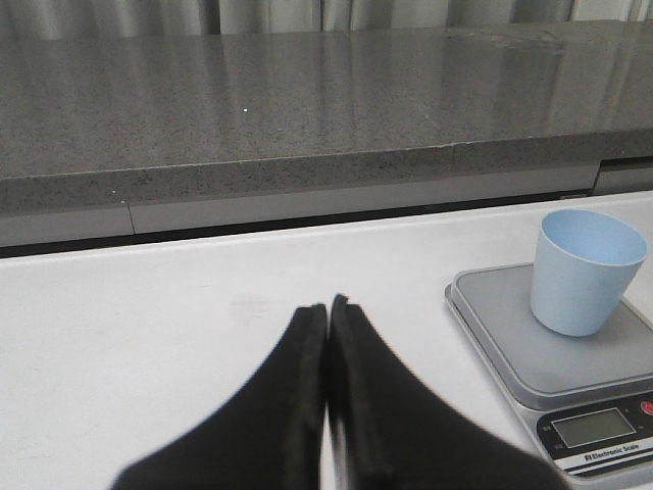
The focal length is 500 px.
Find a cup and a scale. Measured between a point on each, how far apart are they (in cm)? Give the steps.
Cup: at (579, 259), depth ~ 35.8 cm
Scale: at (579, 392), depth ~ 36.5 cm
Difference in the image plane ~ 9.6 cm
Depth difference = 36.5 - 35.8 = 0.7 cm
Straight-line distance = sqrt(difference in the image plane**2 + depth difference**2) = sqrt(9.6**2 + 0.7**2) = 9.6 cm
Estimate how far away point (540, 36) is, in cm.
103.9
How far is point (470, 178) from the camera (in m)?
0.629
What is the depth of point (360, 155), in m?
0.566
